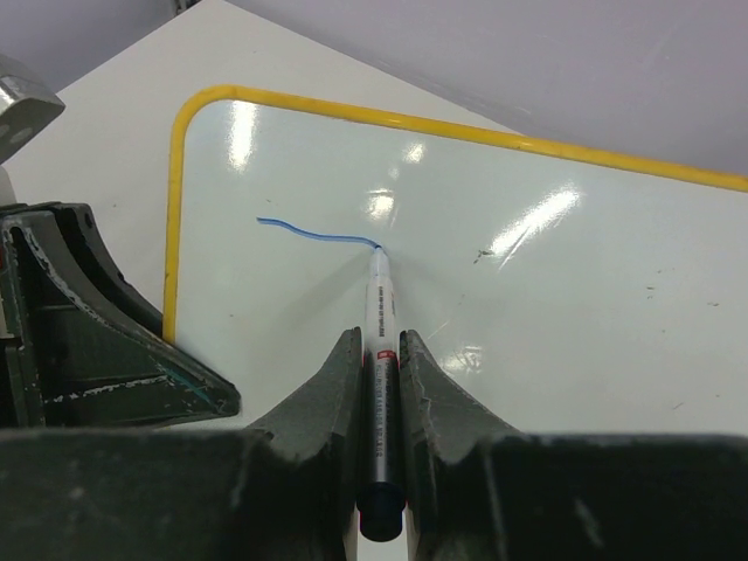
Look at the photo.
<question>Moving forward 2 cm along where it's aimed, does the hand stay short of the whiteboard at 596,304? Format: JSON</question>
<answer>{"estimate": true}</answer>
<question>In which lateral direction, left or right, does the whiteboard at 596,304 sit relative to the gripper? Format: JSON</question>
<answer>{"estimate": "right"}</answer>
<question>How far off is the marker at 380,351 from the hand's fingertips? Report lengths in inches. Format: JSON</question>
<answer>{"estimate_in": 0.7}</answer>
